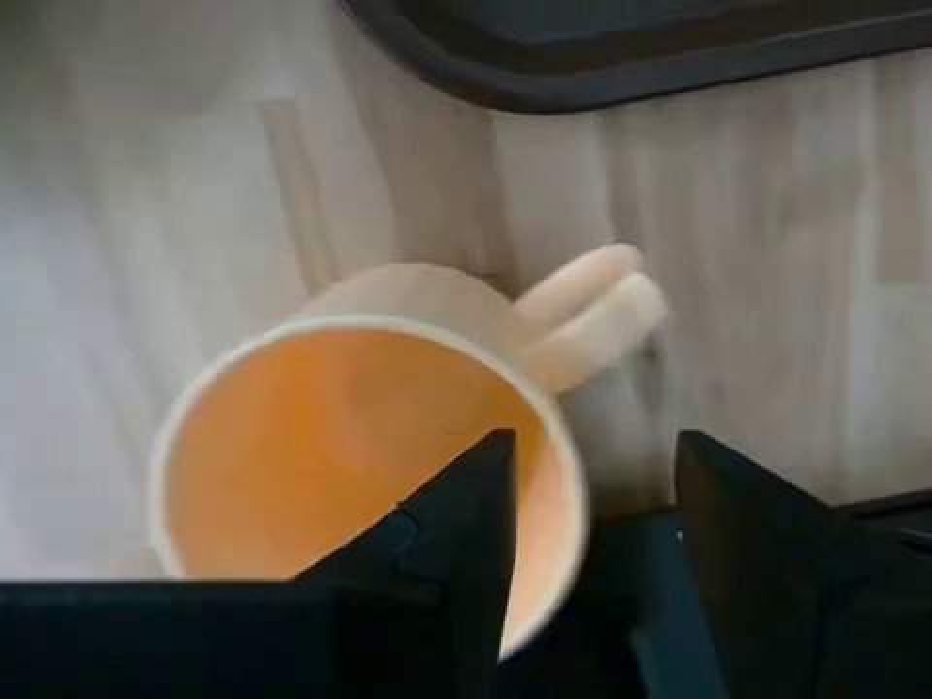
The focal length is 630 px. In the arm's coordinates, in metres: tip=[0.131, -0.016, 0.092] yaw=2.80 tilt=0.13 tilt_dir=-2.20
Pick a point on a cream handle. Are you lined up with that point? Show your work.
Cream handle: at (593, 309)
Where the gripper would land: (568, 343)
Error right in the picture ≈ 0.000 m
Error up in the picture ≈ 0.023 m
Picture right, in the arm's axes = (cos(yaw), sin(yaw)) = (cos(2.80), sin(2.80)) = (-0.942, 0.335)
Picture up, in the arm's axes = (-sin(yaw), cos(yaw)) = (-0.335, -0.942)
Move = error right · picture right + error up · picture up = 0.000 · (-0.942, 0.335) + 0.023 · (-0.335, -0.942) = (-0.008, -0.022) m
Goal = tip + move = (0.131, -0.016) + (-0.008, -0.022) = (0.123, -0.038) m
Distance to move = √((-0.008)² + (-0.022)²) = 0.023 m
Lined up (within 0.02 m)? 0.023 ≥ 0.02, so no
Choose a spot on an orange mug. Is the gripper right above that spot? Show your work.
Orange mug: at (334, 410)
Where the gripper would land: (568, 343)
Error right in the picture ≈ -0.078 m
Error up in the picture ≈ -0.020 m
Picture right, in the arm's axes = (cos(yaw), sin(yaw)) = (cos(2.80), sin(2.80)) = (-0.942, 0.335)
Picture up, in the arm's axes = (-sin(yaw), cos(yaw)) = (-0.335, -0.942)
Move = error right · picture right + error up · picture up = -0.078 · (-0.942, 0.335) + (-0.020) · (-0.335, -0.942) = (0.080, -0.007) m
Goal = tip + move = (0.131, -0.016) + (0.080, -0.007) = (0.211, -0.023) m
Distance to move = √(0.080² + (-0.007)²) = 0.080 m
Lined up (within 0.02 m)? 0.080 ≥ 0.02, so no
